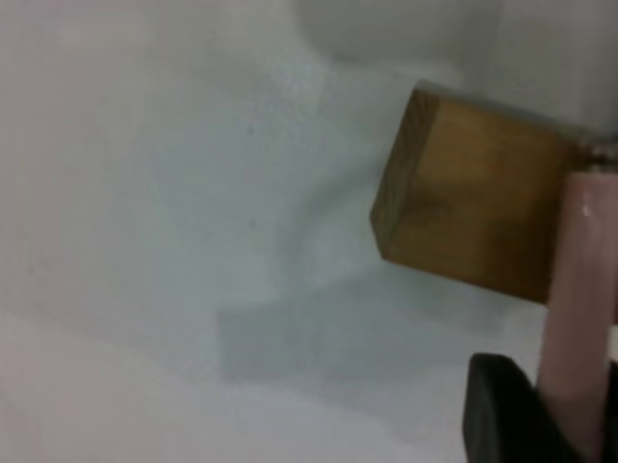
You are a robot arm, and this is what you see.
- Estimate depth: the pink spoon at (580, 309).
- 101 millimetres
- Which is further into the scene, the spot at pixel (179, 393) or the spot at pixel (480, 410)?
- the spot at pixel (179, 393)
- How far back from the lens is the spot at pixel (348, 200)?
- 150 millimetres
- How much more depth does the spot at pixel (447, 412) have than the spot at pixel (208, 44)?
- 27 millimetres
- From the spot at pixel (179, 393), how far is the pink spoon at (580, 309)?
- 110 millimetres
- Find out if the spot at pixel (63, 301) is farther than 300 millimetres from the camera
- no
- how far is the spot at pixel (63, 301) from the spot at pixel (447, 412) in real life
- 110 millimetres
